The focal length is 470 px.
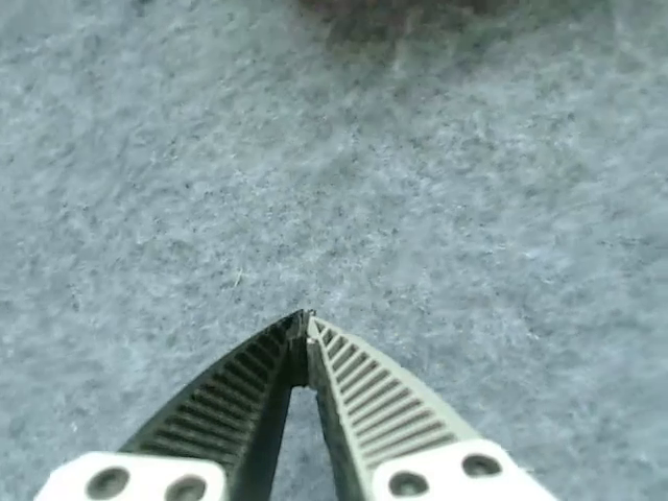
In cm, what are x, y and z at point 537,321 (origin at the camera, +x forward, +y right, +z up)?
(12.5, 5.3, -1.9)

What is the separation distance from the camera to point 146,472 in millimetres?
72

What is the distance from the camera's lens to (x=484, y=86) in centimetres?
13.1

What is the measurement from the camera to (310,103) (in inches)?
5.60

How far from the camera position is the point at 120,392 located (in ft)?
0.502

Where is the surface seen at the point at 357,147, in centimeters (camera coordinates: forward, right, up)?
(13.8, 0.7, 3.0)

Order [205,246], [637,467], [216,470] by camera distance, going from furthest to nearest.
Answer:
1. [205,246]
2. [637,467]
3. [216,470]

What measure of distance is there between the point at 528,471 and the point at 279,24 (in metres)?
0.146

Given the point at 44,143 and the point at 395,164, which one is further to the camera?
the point at 44,143

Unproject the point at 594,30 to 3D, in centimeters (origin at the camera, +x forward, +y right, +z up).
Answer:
(12.5, 6.9, 5.8)

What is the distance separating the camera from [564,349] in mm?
123

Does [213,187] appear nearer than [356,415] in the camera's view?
No

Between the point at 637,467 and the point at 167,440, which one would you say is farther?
the point at 637,467

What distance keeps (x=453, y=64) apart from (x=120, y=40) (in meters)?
0.111

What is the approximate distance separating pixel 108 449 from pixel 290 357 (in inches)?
3.20

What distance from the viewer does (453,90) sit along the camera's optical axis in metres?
0.133

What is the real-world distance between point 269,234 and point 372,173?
0.118ft

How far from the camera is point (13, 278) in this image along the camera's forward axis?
165 millimetres

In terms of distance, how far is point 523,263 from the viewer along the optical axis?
12.6 cm

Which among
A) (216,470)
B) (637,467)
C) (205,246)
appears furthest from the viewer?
(205,246)

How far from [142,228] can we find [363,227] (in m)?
0.073

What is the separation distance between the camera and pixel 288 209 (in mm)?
142

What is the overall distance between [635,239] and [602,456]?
56mm
